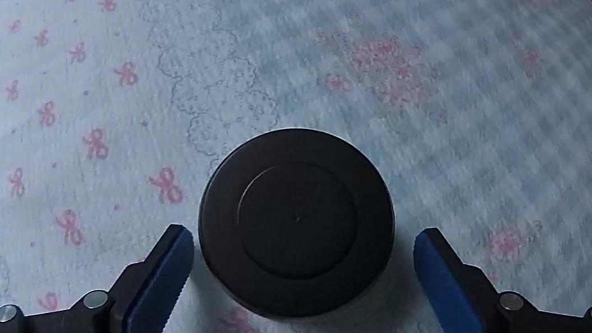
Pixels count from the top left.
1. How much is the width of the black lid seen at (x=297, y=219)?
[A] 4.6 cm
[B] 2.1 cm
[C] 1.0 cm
A
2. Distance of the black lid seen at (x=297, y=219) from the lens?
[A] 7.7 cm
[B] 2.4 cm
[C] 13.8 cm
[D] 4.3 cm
A
